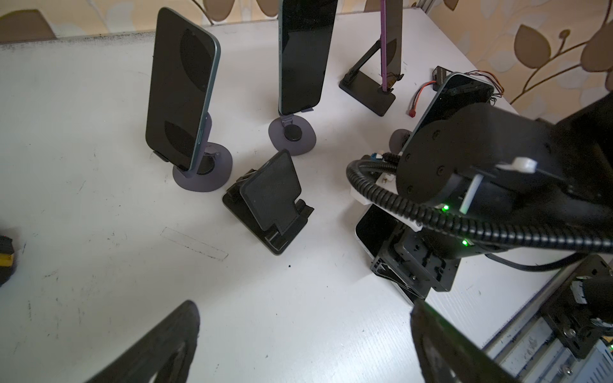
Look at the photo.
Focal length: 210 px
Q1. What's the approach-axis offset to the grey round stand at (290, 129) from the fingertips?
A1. 326 mm

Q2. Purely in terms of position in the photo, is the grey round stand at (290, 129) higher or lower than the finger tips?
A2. higher

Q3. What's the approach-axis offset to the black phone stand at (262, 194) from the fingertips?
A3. 140 mm

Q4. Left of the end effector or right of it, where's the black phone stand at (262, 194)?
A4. left

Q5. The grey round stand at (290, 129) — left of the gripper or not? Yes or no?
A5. yes

